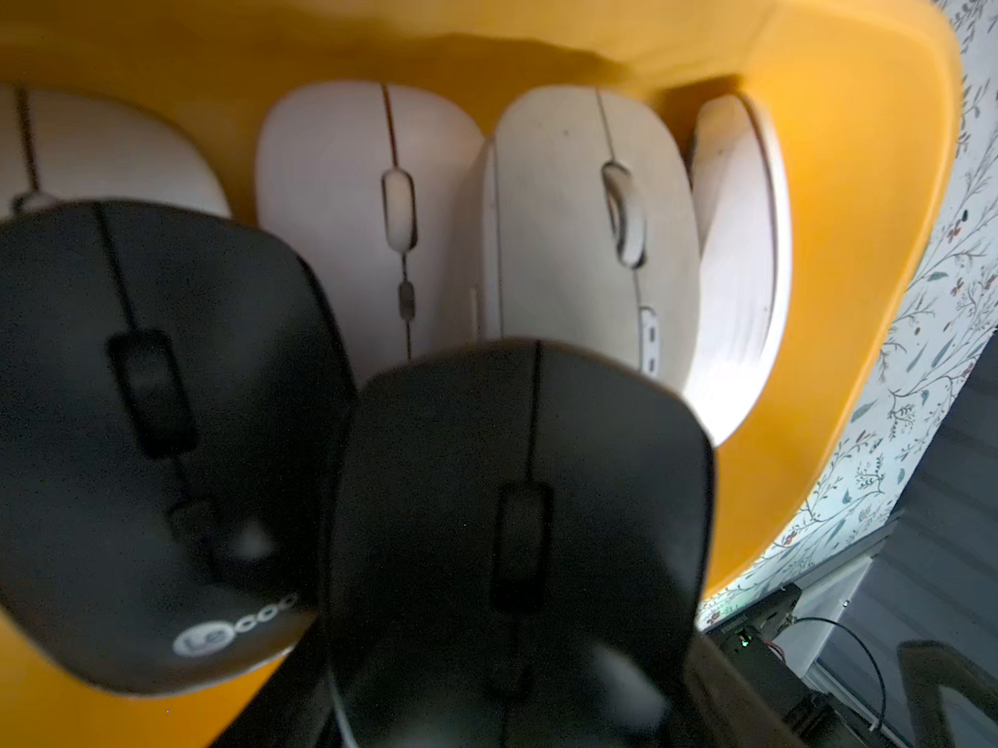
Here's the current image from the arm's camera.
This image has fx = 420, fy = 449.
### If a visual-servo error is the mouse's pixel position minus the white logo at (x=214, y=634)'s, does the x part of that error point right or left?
right

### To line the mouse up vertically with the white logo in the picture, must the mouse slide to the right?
no

